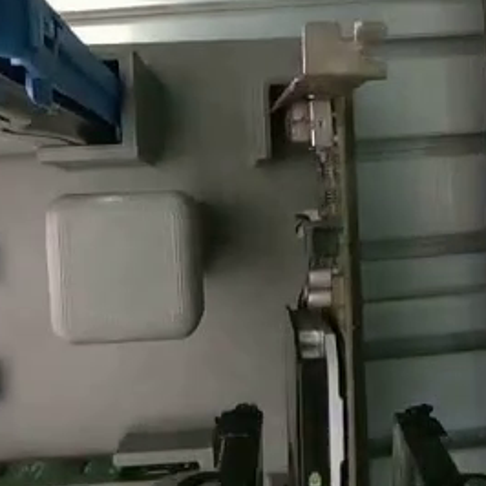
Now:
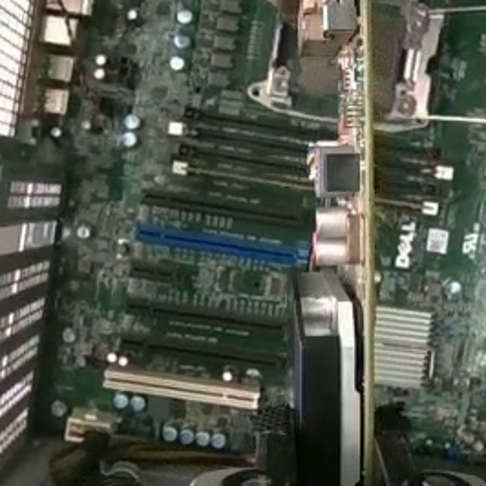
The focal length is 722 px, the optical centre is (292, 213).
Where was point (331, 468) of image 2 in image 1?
moved
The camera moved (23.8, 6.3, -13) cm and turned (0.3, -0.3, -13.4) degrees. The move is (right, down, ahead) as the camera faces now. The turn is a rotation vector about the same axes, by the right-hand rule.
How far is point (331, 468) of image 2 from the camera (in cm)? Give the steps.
Same point in image 1: it moved, so can't triangulate
Depth ~ 13.5 cm
